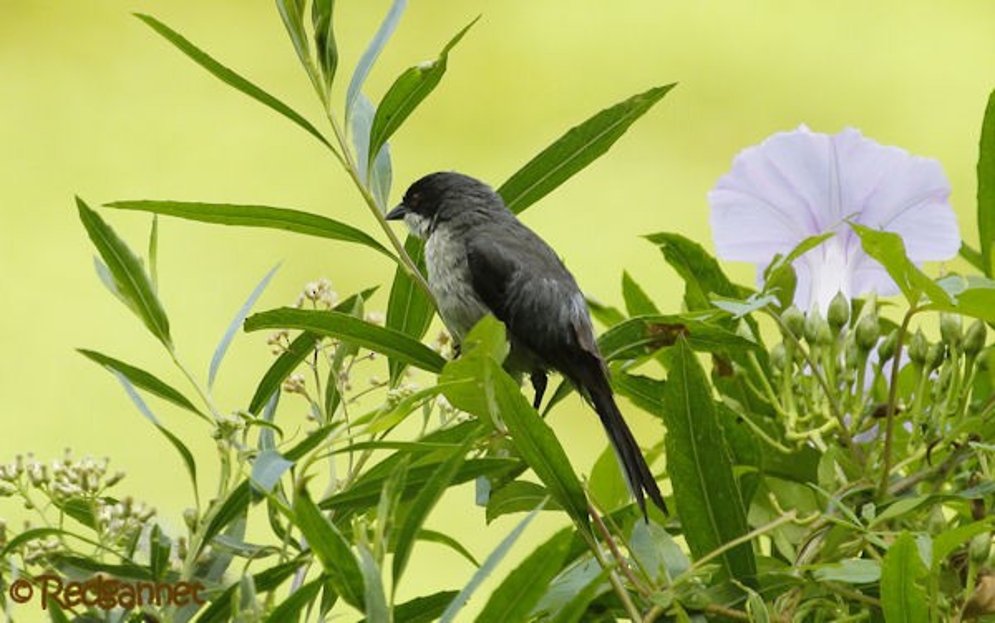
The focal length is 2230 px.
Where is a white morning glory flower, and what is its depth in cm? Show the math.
Position in the image: (825, 202)
Endpoints: (712, 206), (954, 216)
Apparent size = √((954 - 712)² + (216 - 206)²) = 242 px
Real size ≈ 7.7 cm
Distance = focal length × real size / apparent size = 2230 × 7.7 / 242 = 71.0 cm
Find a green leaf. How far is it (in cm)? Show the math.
Position in the image: (256, 219)
Endpoints: (113, 202), (395, 259)
Apparent size = √((395 - 113)² + (259 - 202)²) = 288 px
Real size ≈ 8.4 cm
Distance = focal length × real size / apparent size = 2230 × 8.4 / 288 = 65.0 cm
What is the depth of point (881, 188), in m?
0.706
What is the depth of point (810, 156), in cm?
71.1
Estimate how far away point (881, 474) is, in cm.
62.4
